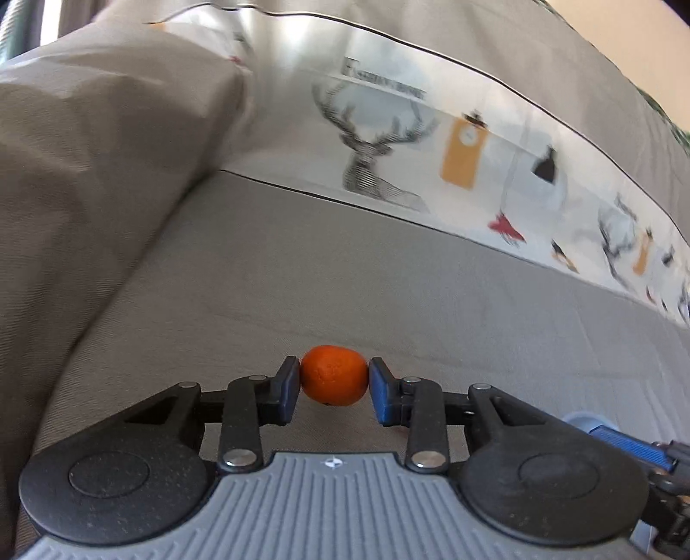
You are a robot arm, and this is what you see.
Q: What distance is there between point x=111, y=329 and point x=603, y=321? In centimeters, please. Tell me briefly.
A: Looks like 60.0 cm.
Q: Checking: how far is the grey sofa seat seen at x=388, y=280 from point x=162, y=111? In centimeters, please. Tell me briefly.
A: 23.6 cm or so.
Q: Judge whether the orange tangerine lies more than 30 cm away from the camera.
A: no
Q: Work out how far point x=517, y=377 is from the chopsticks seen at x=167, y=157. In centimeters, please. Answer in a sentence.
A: I don't see any chopsticks in this image.
